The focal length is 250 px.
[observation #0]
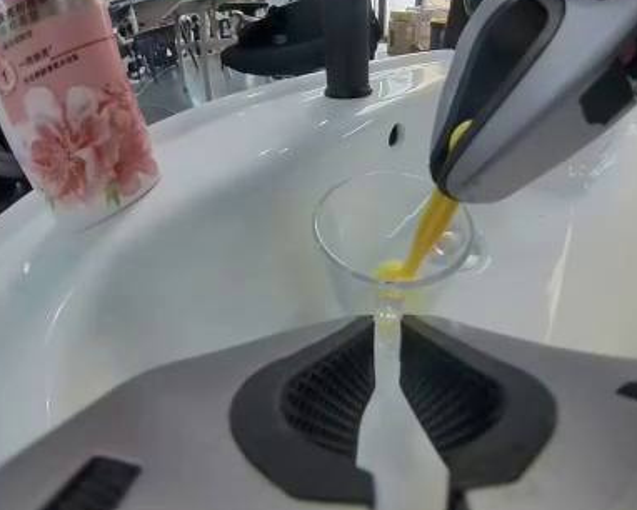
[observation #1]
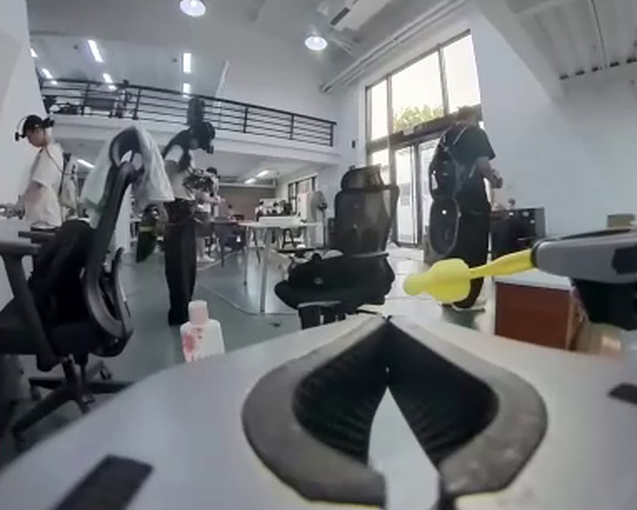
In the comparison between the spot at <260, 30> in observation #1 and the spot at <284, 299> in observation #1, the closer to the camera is the spot at <284, 299> in observation #1.
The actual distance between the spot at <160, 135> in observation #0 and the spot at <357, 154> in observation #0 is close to 14.8 centimetres.
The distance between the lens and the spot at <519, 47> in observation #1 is 122.5 centimetres.
